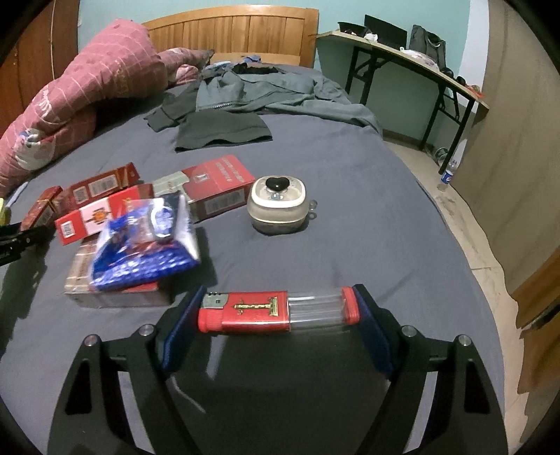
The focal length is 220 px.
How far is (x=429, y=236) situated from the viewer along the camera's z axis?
183 millimetres

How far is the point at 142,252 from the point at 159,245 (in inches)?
0.45

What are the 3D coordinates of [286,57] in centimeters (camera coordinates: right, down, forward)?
(6.0, -117.3, 110.9)

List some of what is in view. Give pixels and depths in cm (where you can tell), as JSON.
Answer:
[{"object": "wooden headboard", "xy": [231, 35]}, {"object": "blue patterned bag", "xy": [147, 245], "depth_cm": 10.8}, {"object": "black heart", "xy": [278, 184], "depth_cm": 16.0}, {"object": "desk", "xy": [403, 60]}]

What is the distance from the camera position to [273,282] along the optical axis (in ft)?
0.459

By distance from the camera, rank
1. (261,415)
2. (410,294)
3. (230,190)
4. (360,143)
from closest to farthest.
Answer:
(261,415), (410,294), (230,190), (360,143)

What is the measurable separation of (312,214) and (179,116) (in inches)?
12.66

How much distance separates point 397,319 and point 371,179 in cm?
17.2

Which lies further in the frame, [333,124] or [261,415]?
[333,124]

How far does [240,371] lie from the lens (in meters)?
0.100

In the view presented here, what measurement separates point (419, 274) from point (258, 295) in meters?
0.136

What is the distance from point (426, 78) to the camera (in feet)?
3.455

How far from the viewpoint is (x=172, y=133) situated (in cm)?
30.3

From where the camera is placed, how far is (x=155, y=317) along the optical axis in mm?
116

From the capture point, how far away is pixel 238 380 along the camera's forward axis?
0.096 meters

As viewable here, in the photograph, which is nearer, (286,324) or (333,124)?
(286,324)

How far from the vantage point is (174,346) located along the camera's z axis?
6.6 centimetres

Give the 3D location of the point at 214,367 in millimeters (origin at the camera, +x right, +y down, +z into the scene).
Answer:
(-35, 76, 100)
